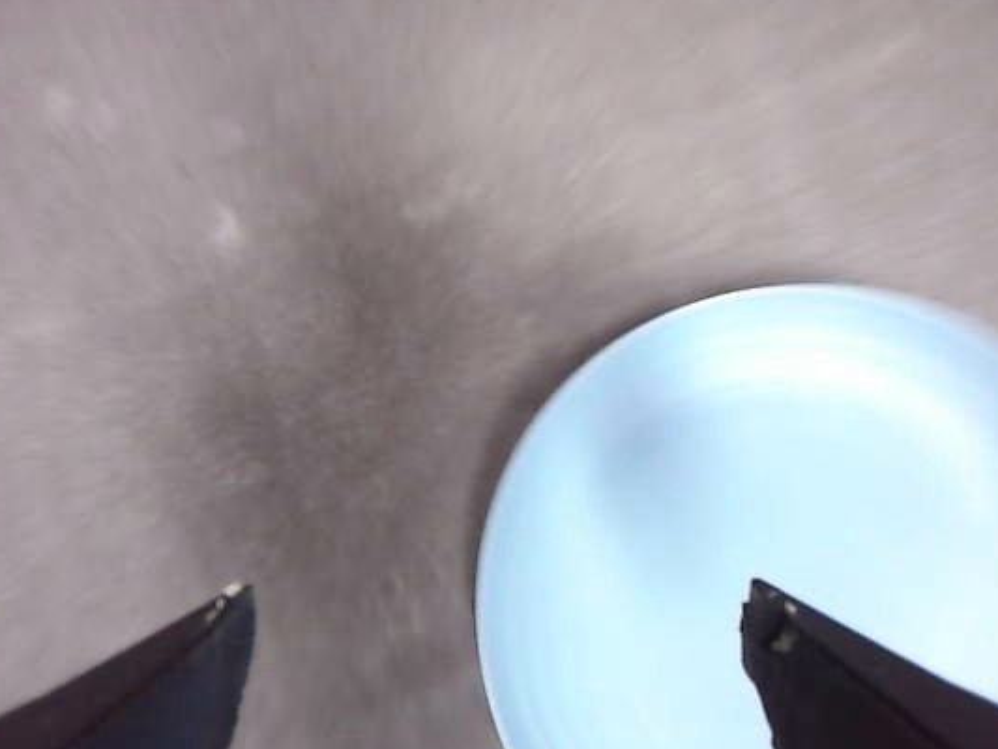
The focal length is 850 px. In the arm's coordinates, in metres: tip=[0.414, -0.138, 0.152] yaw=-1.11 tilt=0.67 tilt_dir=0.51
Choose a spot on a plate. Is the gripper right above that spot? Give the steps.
Plate: pixel (856, 448)
Going straight down, the gripper lands at: (516, 658)
Offset right in the image ≈ 0.112 m
Offset up in the image ≈ 0.066 m
Image right, in the arm's axes = (cos(yaw), sin(yaw)) = (cos(-1.11), sin(-1.11)) = (0.445, -0.896)
Image up, in the arm's axes = (-sin(yaw), cos(yaw)) = (0.896, 0.445)
Move = offset right × image right + offset up × image up = 0.112 × (0.445, -0.896) + 0.066 × (0.896, 0.445) = (0.109, -0.071) m
Goal = tip + move = (0.414, -0.138) + (0.109, -0.071) = (0.523, -0.209) m
Distance to move = √(0.109² + (-0.071)²) = 0.130 m
Lined up (within 0.02 m)? 0.130 ≥ 0.02, so no
